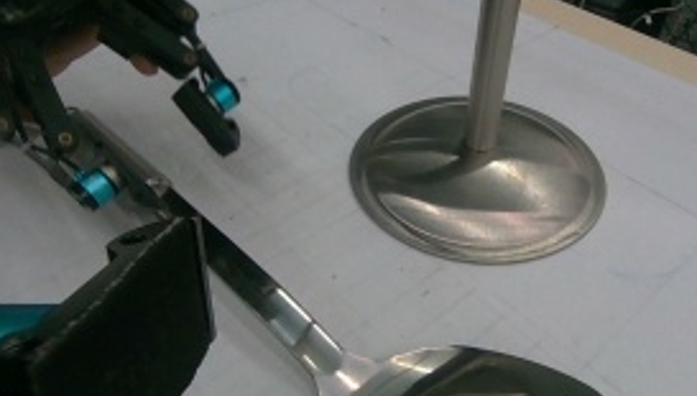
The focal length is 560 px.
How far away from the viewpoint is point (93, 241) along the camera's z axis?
29.2 centimetres

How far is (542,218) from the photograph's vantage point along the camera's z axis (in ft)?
0.917

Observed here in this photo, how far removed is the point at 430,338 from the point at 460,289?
1.22 inches

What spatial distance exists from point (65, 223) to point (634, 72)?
385 millimetres

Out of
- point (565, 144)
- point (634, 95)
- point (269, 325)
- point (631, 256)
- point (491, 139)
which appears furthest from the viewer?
point (634, 95)

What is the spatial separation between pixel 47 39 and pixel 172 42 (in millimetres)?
50

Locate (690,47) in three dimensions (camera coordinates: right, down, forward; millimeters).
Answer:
(1003, -443, 1530)

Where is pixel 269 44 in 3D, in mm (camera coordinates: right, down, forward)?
(-60, -119, 444)

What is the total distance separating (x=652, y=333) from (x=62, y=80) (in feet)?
1.329

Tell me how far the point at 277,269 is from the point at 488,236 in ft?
0.345

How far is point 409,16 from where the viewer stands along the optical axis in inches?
18.76

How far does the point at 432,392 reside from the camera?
0.206 metres

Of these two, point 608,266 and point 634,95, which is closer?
point 608,266

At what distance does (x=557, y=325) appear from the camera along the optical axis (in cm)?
23.7

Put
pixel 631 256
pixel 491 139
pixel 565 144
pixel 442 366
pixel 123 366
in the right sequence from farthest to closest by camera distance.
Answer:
pixel 565 144 > pixel 491 139 > pixel 631 256 > pixel 442 366 > pixel 123 366

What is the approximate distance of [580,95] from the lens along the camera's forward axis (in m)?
0.374

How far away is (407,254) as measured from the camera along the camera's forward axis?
273 mm

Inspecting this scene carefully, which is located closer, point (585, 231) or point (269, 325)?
point (269, 325)

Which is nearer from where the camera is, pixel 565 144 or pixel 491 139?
pixel 491 139

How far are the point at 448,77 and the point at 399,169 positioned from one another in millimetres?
118

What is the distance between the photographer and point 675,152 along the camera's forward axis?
0.324 m

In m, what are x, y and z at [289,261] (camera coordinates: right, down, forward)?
(-0.027, 0.031, 0.274)

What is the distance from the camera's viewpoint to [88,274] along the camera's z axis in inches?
10.86
